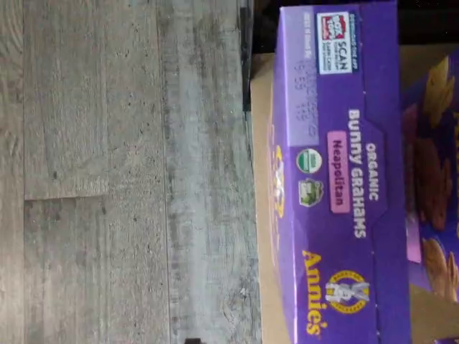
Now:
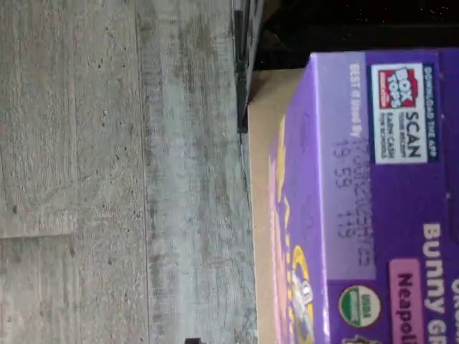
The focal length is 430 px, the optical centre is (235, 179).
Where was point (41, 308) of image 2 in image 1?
[77, 257]
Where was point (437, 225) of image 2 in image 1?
[357, 110]
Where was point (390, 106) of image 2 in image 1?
[328, 38]
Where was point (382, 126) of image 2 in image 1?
[324, 51]
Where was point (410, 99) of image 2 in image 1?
[341, 33]
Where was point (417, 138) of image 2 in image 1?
[345, 58]
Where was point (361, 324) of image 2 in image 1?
[310, 171]
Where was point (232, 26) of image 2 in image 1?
[238, 21]
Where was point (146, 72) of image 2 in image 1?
[165, 61]
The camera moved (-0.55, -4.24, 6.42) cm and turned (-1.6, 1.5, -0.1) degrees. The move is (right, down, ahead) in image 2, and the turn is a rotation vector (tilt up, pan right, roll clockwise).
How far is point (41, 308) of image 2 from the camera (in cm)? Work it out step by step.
In image 1: (77, 257)
Lens distortion: small
Without the rotation = (77, 257) rotated by (1.6, -1.5, 0.1) degrees = (65, 245)
Parallax in y = 245 - 308 = -63 px
Pixels from centre = 245 - 179 = 66 px
Depth = (focal length * move down - pixels from centre * move ahead) / parallax = (430 * (-4.24) - 66 * 6.42) / (-63) = (-1823.2 - 423.72) / (-63) = -2246.92 / (-63) = 35.7 cm
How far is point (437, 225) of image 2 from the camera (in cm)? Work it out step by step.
In image 1: (357, 110)
Lens distortion: small
Without the rotation = (357, 110) rotated by (1.6, -1.5, 0.1) degrees = (346, 98)
Parallax in y = 98 - 225 = -127 px
Pixels from centre = 98 - 179 = -81 px
Depth = (focal length * move down - pixels from centre * move ahead) / parallax = (430 * (-4.24) - (-81) * 6.42) / (-127) = (-1823.2 - (-520.02)) / (-127) = -1303.18 / (-127) = 10.3 cm
